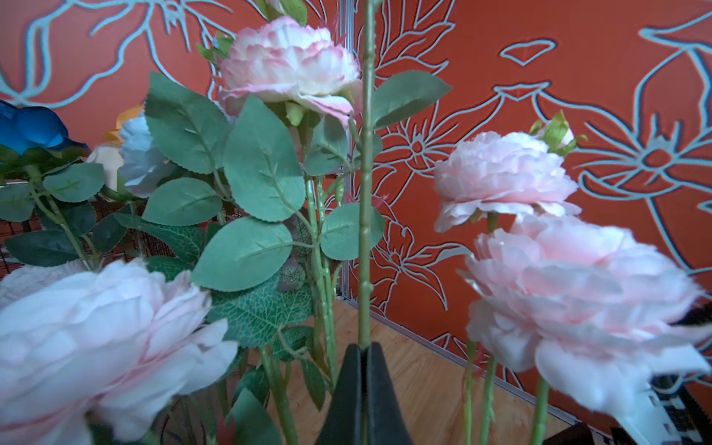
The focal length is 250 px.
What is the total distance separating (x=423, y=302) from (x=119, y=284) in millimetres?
697

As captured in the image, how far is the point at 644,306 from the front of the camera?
0.074 metres

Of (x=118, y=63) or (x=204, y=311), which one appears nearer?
(x=204, y=311)

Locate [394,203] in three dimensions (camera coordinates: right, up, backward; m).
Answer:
(0.092, 0.027, -0.697)

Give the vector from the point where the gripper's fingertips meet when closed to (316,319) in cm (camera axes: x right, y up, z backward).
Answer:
(-2.7, -1.0, -6.0)

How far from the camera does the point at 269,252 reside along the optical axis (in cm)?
11.8

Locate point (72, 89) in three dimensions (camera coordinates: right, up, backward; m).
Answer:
(-0.393, 0.157, -0.337)

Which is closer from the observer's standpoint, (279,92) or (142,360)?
(142,360)

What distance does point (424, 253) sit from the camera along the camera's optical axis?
0.665 meters

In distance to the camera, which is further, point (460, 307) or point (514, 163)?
point (460, 307)

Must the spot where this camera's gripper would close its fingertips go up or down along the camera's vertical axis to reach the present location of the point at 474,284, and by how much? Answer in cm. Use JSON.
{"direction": "up", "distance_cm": 2.2}

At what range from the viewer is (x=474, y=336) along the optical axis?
117 mm

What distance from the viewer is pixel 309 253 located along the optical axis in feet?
0.453

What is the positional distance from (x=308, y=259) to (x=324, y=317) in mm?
37

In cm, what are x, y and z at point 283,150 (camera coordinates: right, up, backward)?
(-3.6, 2.7, -11.3)

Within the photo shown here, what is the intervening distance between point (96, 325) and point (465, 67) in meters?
0.628

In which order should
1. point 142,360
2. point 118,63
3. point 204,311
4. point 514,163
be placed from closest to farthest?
point 142,360
point 204,311
point 514,163
point 118,63

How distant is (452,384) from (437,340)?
0.165 metres

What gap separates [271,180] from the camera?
0.113 m

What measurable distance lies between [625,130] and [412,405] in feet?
1.901

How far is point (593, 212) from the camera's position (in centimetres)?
44.3

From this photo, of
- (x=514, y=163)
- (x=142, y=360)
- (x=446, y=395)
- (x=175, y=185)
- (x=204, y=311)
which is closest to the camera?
(x=142, y=360)

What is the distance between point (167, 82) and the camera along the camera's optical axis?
11.5 cm

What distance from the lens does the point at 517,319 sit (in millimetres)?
94

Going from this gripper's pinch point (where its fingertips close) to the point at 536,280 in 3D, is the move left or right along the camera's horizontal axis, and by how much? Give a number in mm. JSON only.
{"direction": "right", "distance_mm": 62}

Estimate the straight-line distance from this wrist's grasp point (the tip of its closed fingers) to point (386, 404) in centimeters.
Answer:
3.0

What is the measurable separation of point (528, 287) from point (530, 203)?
51 mm
